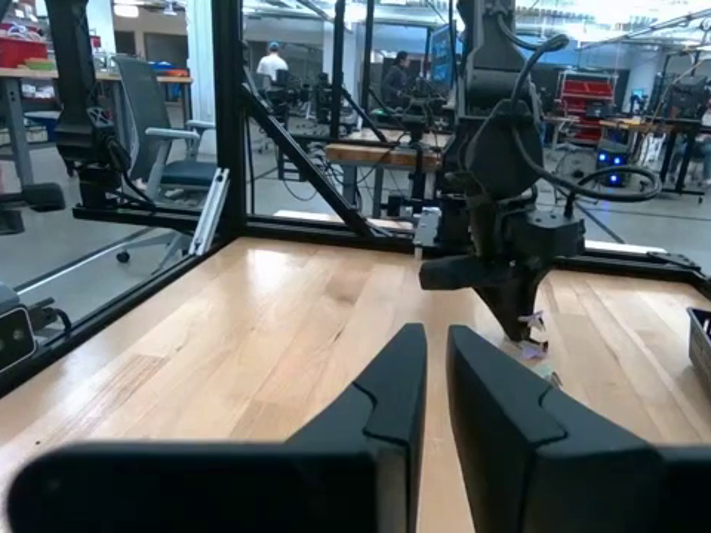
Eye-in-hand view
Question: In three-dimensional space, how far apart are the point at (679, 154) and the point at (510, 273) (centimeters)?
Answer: 521.0 centimeters

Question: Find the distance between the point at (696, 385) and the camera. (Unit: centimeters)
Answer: 43.0 centimeters

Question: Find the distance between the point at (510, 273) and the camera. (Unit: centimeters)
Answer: 44.5 centimeters

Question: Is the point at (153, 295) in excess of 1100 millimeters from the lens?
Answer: Nope

